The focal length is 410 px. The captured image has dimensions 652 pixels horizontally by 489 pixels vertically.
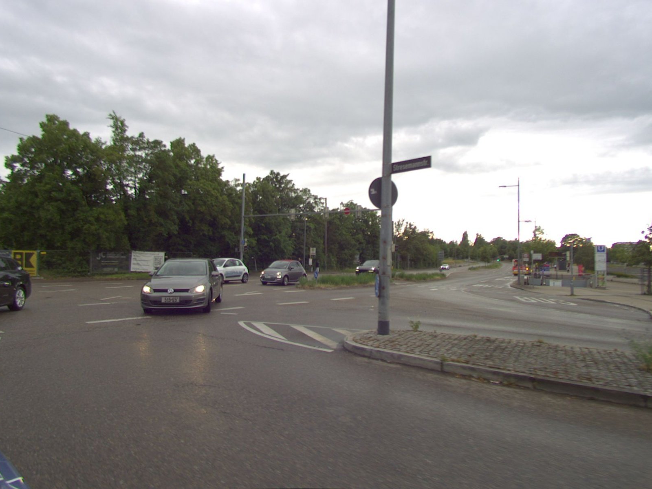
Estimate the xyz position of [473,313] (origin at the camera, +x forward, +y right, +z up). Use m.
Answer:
(12.23, 4.32, -1.98)

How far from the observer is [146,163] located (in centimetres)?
3132

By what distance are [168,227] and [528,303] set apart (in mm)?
26716

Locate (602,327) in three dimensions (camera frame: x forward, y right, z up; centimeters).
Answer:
(1050, 683, -201)

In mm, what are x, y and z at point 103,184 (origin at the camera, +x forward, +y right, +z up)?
(33882, -19081, 5017)

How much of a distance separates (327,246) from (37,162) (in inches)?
1828

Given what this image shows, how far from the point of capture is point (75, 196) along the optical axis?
1129 inches

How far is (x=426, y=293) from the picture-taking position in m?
21.1

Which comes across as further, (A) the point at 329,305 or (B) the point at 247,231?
(B) the point at 247,231

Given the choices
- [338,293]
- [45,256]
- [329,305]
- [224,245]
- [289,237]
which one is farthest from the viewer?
[289,237]

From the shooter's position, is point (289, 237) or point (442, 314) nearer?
point (442, 314)

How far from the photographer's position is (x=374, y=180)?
7511 mm

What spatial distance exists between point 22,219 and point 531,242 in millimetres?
54456

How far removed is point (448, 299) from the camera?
1768 centimetres

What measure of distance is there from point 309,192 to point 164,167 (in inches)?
1305

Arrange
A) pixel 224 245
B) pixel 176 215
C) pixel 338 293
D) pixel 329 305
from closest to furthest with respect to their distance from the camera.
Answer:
pixel 329 305
pixel 338 293
pixel 176 215
pixel 224 245

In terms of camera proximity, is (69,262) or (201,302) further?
(69,262)

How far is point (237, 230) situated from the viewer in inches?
1711

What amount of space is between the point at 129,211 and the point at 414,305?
80.0 feet

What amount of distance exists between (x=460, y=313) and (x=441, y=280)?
32.2 m

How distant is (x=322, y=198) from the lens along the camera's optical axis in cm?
6887

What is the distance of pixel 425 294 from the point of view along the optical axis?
20390 mm

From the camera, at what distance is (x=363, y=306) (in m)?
13.2
